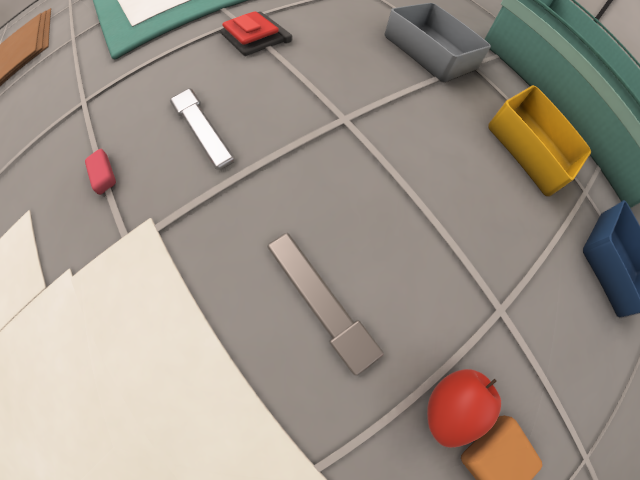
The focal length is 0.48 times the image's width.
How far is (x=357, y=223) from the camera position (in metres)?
0.272

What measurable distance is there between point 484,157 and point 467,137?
3.1 cm

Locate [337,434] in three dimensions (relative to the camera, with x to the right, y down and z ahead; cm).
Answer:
(1.4, 15.7, 21.2)

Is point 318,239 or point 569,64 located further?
point 569,64

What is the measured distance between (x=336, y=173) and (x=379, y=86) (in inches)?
5.58

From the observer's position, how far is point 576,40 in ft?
0.837

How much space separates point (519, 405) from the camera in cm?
22.5

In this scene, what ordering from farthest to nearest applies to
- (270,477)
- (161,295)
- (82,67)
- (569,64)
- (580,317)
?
(82,67) > (569,64) > (580,317) > (161,295) > (270,477)

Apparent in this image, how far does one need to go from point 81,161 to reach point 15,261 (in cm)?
14.3

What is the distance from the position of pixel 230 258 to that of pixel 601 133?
53.5 centimetres

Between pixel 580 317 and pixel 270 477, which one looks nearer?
pixel 270 477

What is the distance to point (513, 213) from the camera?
29.1cm

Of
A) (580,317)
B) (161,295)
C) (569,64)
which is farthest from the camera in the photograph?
(569,64)

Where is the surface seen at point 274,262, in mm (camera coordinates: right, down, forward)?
(-38, 19, 255)

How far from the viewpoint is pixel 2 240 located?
0.229 metres

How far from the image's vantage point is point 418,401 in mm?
225

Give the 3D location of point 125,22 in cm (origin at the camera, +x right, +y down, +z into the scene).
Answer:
(-33.0, -36.9, 35.1)

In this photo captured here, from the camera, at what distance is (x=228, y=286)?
24.5cm

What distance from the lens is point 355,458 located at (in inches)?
8.10

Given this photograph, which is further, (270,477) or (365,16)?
(365,16)

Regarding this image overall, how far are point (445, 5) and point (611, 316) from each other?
601 mm

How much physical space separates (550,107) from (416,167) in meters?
0.237

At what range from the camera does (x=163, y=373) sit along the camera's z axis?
0.213m
